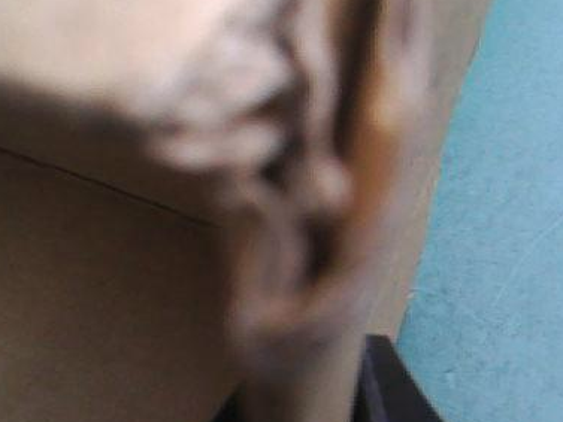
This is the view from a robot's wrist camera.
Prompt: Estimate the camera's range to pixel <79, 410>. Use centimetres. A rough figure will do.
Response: About 21 cm.

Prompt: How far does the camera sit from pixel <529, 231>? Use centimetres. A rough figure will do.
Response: About 24 cm.

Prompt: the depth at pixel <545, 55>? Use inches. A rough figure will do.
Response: About 10 in.

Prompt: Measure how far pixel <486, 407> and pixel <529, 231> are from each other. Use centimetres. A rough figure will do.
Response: About 6 cm.

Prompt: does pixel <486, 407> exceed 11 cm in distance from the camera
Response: Yes.

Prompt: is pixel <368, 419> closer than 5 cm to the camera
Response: No.

